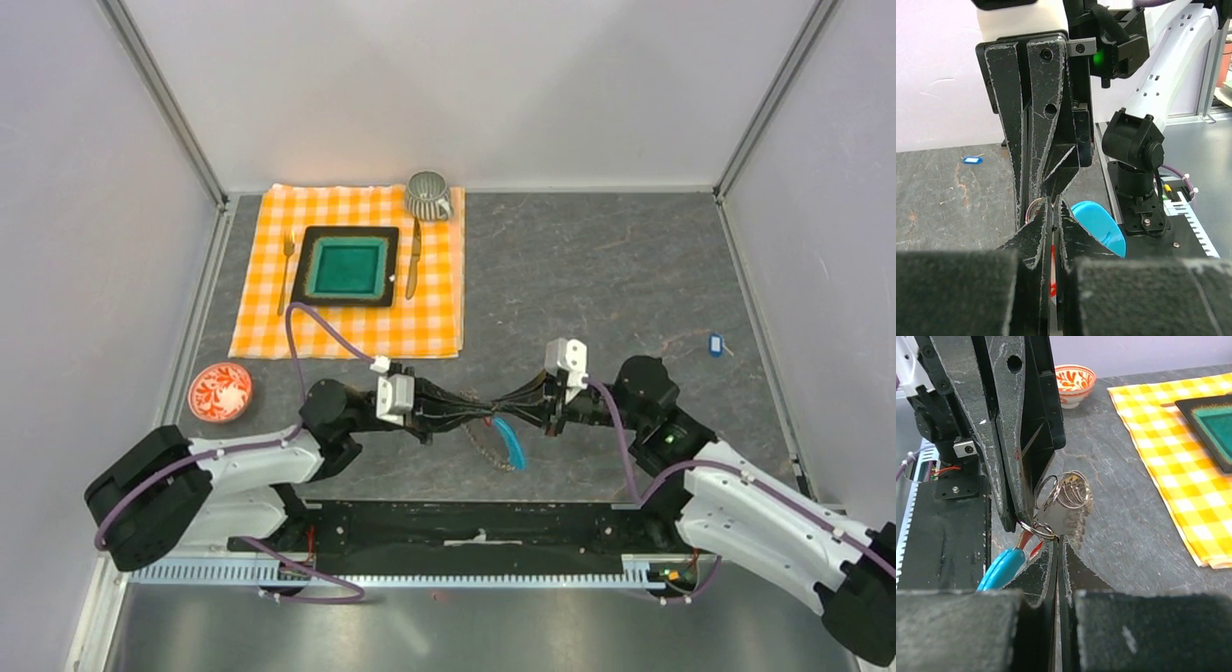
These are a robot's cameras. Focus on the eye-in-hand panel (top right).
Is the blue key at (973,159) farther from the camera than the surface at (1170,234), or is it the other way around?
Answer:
the blue key at (973,159)
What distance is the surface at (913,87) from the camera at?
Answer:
roughly 0.685 metres
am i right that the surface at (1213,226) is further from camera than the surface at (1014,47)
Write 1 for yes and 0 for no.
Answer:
1
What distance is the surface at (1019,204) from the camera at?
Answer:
roughly 0.166 metres
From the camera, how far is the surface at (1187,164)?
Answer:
roughly 0.568 metres
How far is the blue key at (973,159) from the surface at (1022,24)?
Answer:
roughly 0.532 metres
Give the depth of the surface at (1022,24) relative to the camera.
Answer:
roughly 0.163 metres
